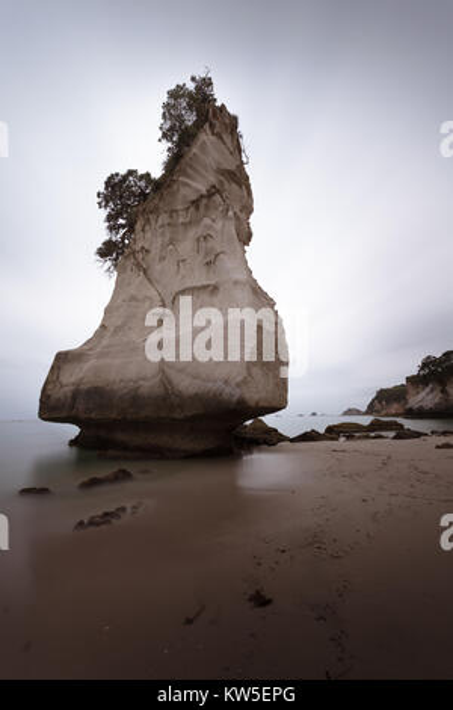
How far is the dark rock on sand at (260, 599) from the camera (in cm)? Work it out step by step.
Edges: (254, 590), (269, 606)
Actual size ~ 12.2 cm
Size in the image = sqrt((269 - 254)**2 + (606 - 590)**2) = 22 px
Focal length ~ 280 px
Distance from the camera = focal length * actual size / size in the image = 280 * 12.2 / 22 = 155.3 cm
